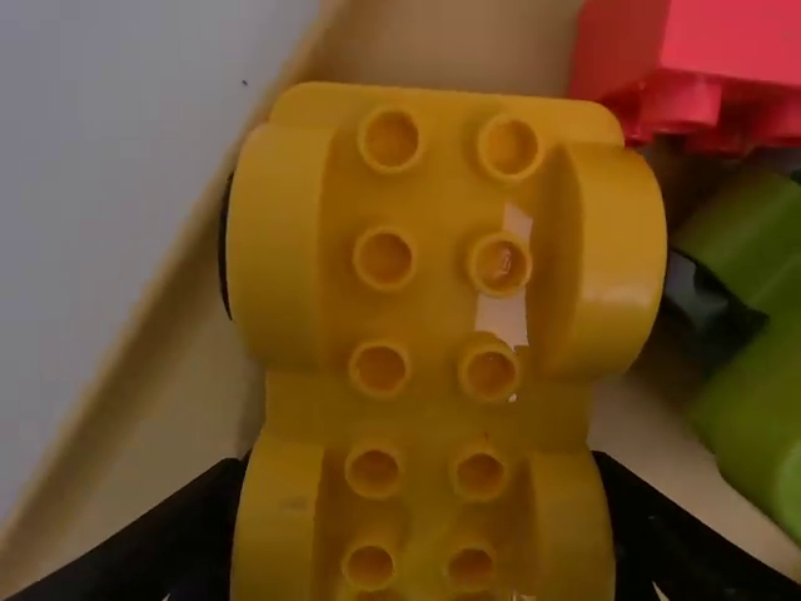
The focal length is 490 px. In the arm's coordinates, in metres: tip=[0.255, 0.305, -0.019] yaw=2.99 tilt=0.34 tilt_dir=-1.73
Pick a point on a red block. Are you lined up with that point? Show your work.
Red block: at (698, 69)
Going straight down, the gripper lands at: (413, 482)
Error right in the image ≈ 0.034 m
Error up in the image ≈ 0.066 m
Image right, in the arm's axes = (cos(yaw), sin(yaw)) = (cos(2.99), sin(2.99)) = (-0.989, 0.151)
Image up, in the arm's axes = (-sin(yaw), cos(yaw)) = (-0.151, -0.989)
Move = error right * image right + error up * image up = 0.034 * (-0.989, 0.151) + 0.066 * (-0.151, -0.989) = (-0.044, -0.060) m
New position = tip + move = (0.255, 0.305) + (-0.044, -0.060) = (0.211, 0.245) m
Distance to move = sqrt((-0.044)^2 + (-0.060)^2) = 0.074 m
Lined up (within 0.02 m)? 0.074 >= 0.02, so no
